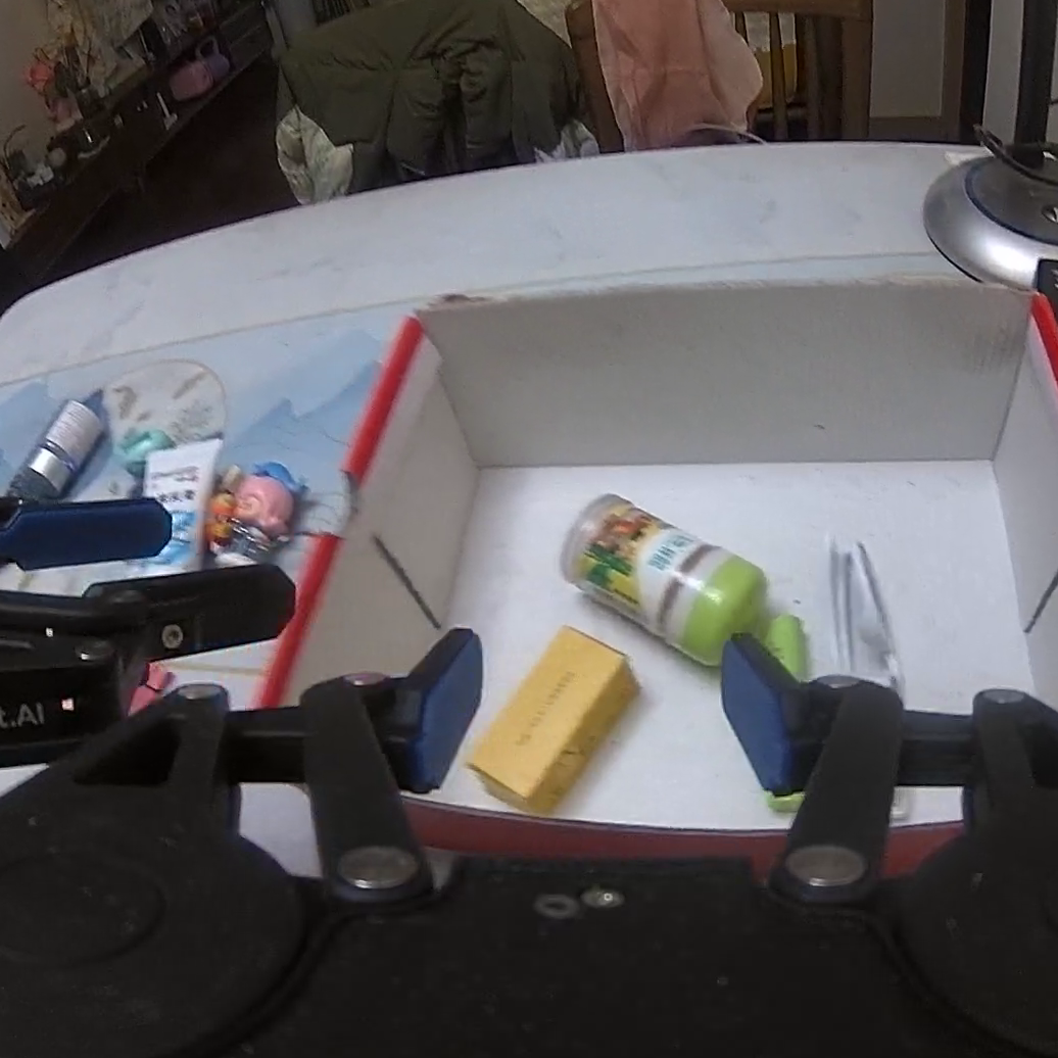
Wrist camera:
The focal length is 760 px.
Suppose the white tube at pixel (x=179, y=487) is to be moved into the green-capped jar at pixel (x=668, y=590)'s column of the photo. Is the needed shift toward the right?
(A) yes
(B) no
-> (A) yes
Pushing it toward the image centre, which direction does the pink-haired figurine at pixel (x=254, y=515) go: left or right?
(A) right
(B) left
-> (A) right
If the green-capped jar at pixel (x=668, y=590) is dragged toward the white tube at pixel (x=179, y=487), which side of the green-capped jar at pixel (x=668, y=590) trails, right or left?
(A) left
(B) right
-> (B) right
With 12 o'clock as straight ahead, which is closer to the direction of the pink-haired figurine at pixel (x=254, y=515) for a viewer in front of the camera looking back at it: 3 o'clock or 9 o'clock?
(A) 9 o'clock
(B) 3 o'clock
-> (B) 3 o'clock
